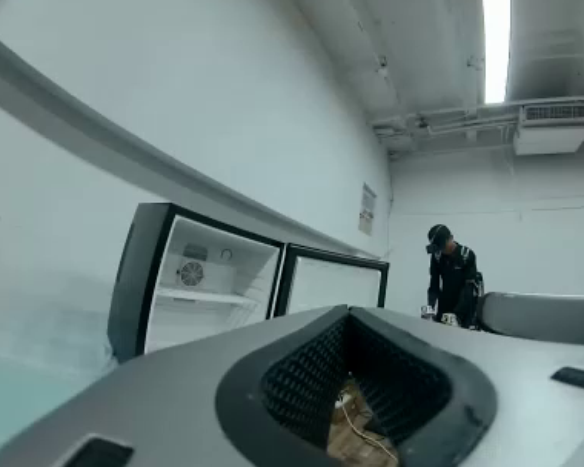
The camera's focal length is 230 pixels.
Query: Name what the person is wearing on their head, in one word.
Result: Cap
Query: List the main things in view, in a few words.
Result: Open fridge, person, ceiling light, walls, cable
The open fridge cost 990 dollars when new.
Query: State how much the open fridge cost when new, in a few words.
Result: 990 dollars
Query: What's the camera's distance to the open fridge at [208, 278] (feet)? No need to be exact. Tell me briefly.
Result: Its depth is about 3 ft.
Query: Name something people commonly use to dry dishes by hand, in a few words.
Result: A dish towel
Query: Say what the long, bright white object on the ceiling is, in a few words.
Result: A ceiling light
